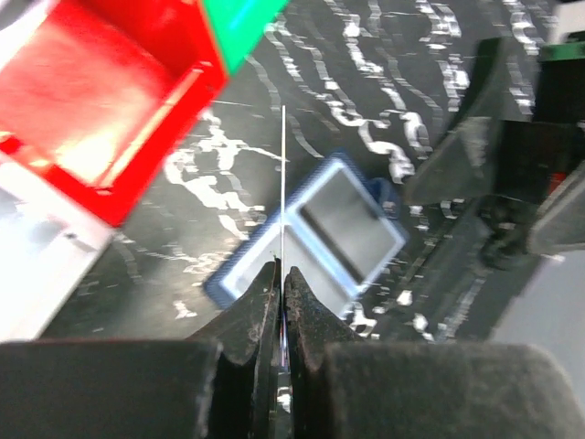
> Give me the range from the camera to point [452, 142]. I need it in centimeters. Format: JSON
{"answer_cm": 24.2}
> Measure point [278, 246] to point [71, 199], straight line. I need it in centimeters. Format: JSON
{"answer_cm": 14.6}
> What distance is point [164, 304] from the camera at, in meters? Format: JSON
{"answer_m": 0.266}
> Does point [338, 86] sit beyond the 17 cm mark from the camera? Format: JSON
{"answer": true}
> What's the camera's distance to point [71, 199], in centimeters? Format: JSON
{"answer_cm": 18.9}
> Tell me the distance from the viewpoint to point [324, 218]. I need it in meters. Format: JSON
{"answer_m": 0.313}
